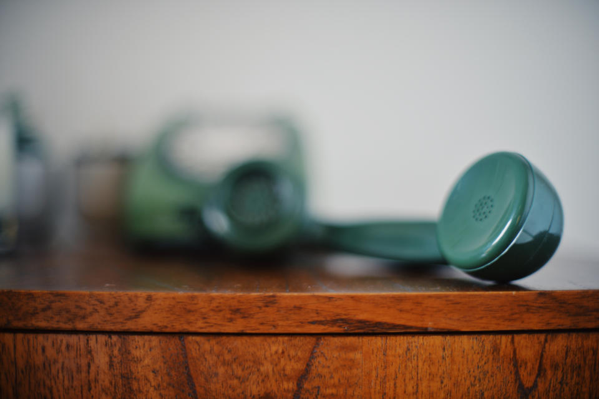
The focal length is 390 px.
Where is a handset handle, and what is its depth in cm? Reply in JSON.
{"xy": [382, 239], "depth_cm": 25.5}
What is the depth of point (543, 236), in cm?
19.0
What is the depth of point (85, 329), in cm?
18.8
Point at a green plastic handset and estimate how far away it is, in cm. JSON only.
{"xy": [472, 223], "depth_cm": 20.4}
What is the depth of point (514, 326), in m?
0.188
